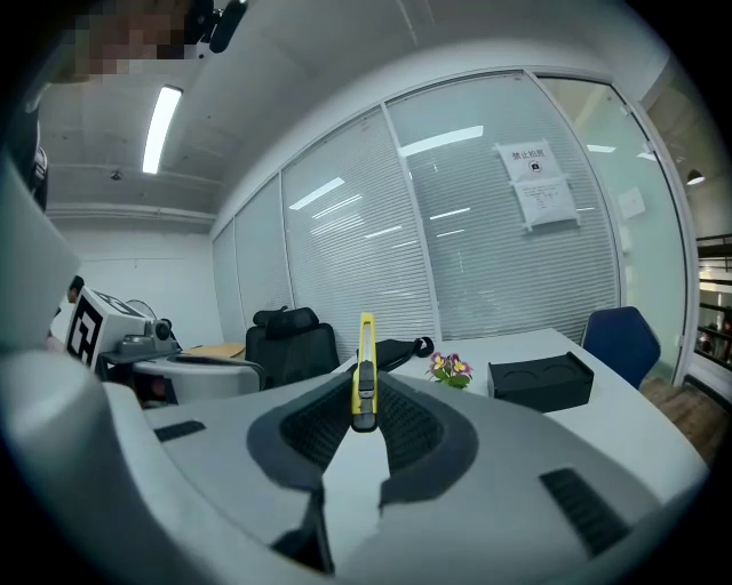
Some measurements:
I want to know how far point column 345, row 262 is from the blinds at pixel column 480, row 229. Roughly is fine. 79cm
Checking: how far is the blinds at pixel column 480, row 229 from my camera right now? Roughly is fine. 72cm
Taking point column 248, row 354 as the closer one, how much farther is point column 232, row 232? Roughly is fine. 79cm
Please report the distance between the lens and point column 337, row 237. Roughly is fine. 110cm
